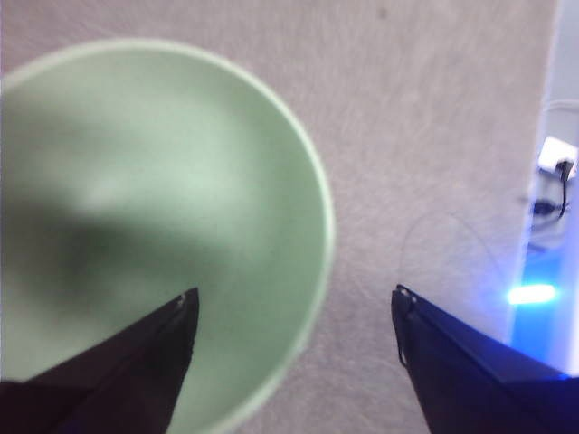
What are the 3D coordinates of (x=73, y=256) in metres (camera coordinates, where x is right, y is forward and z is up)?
(-0.121, 0.224, -0.021)

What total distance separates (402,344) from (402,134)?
0.194 meters

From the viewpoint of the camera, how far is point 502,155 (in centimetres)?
28.7

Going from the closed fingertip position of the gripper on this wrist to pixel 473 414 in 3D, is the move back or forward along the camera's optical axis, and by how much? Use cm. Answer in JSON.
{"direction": "back", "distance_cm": 4.6}

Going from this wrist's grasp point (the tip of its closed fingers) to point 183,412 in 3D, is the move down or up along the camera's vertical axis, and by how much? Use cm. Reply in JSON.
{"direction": "down", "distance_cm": 5.5}

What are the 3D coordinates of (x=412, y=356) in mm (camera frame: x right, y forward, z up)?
(33, 115, -39)

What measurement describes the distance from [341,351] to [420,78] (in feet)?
0.645

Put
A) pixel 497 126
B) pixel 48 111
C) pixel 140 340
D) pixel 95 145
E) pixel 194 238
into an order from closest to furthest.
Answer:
pixel 140 340 < pixel 48 111 < pixel 95 145 < pixel 194 238 < pixel 497 126

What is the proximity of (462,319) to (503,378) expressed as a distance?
0.201 meters

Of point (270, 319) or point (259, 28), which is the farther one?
point (259, 28)

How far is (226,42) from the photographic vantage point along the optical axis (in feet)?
0.954

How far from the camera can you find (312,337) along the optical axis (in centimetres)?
25.8

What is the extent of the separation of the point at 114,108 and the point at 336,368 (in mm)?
196

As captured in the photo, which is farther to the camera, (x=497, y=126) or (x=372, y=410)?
(x=497, y=126)

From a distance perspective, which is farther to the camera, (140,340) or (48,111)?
(48,111)

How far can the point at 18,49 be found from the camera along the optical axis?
0.926ft

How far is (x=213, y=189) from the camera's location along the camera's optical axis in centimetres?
24.5

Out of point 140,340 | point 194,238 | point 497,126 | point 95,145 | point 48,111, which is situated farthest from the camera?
point 497,126

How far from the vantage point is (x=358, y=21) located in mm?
301

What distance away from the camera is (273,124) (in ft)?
0.680

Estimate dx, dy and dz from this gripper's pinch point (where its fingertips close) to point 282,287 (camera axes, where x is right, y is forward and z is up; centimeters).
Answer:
(-0.7, 8.1, -0.9)

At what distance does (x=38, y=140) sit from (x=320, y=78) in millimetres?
179

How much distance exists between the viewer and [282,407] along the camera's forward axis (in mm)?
248

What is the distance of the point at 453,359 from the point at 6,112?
20.8 cm

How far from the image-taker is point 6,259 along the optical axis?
0.634 feet

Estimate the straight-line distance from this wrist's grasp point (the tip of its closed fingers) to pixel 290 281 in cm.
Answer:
7.8

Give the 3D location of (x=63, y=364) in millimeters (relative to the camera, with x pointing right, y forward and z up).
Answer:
(-48, 86, -31)
